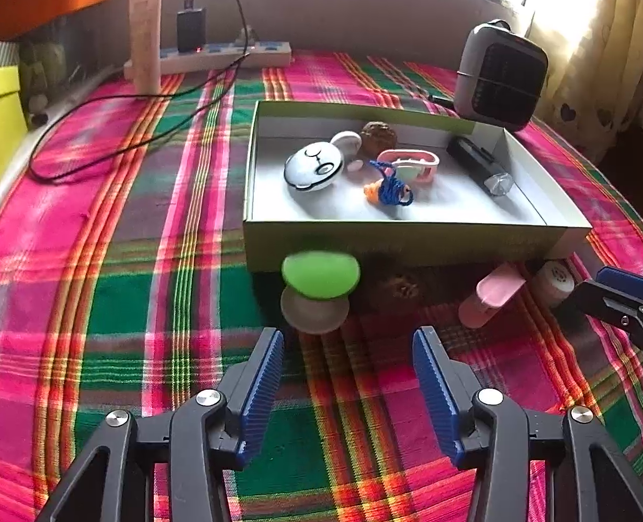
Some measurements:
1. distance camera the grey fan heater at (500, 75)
29.3 centimetres
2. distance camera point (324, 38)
51.4 centimetres
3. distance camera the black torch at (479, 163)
24.0 centimetres
